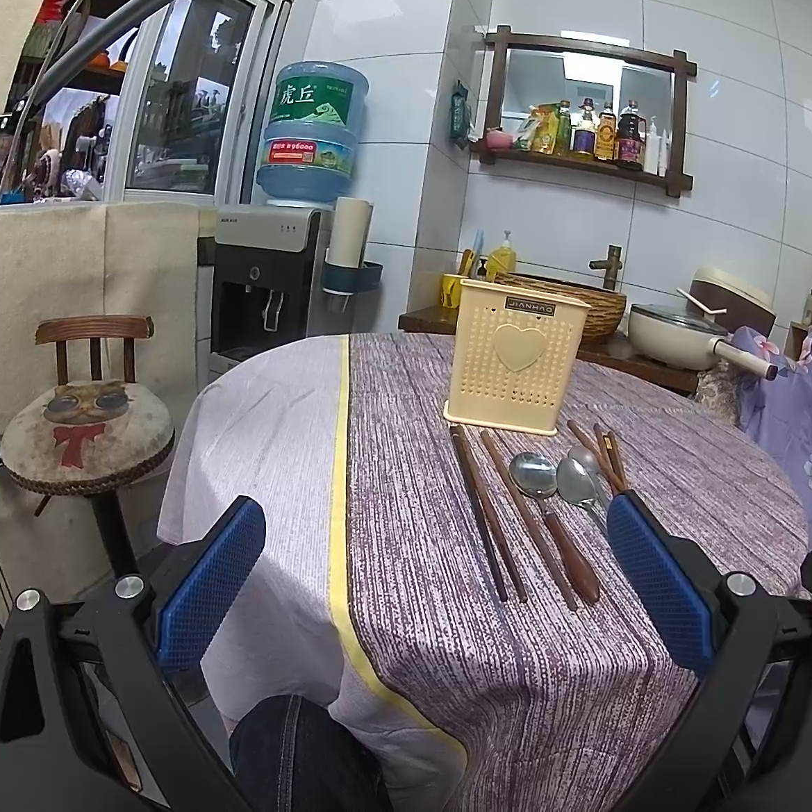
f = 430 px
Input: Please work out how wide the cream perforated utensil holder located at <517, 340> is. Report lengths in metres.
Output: 0.130 metres
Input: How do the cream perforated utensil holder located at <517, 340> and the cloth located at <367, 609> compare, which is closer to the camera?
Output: the cloth
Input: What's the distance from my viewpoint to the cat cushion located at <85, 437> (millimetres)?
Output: 457 millimetres
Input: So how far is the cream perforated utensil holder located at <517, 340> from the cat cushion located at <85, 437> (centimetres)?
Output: 60.7 centimetres
